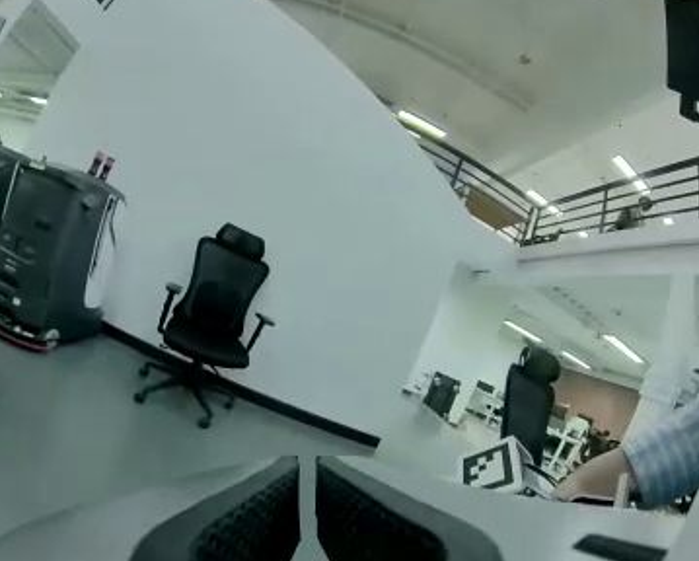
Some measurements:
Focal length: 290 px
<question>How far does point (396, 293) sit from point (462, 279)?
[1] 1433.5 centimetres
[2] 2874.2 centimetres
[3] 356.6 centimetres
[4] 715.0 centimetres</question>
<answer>3</answer>
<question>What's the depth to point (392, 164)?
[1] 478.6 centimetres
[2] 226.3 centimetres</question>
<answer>2</answer>
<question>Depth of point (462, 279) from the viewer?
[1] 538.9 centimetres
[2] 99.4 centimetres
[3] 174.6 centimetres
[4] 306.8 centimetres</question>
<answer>1</answer>
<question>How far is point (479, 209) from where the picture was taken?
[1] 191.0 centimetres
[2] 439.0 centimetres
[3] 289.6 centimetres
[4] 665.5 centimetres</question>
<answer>2</answer>
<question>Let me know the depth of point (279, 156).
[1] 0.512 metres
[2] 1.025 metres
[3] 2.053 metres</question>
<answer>3</answer>
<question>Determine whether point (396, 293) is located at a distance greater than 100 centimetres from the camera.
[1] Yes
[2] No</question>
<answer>1</answer>
